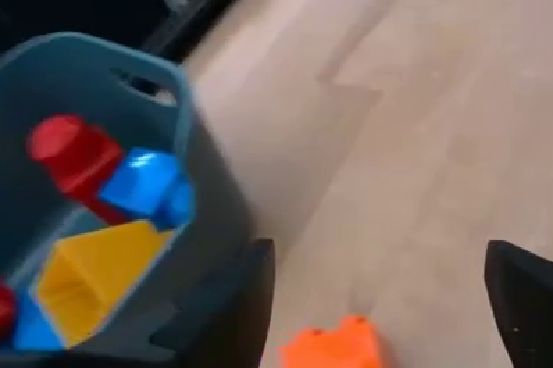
Quick one: lateral offset from the jaws to the small orange block? I need it in centimetres.
Left: 1.2 cm
Should the hand be moved left or right to match up with the teal bin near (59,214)?
Left
Tell me the along-axis distance from the gripper's tips to the small orange block. I need it in centimetres.
Around 2.1 cm
Is the teal bin beyond where the jaws end up after a 20 cm advance along their pointing direction?
No
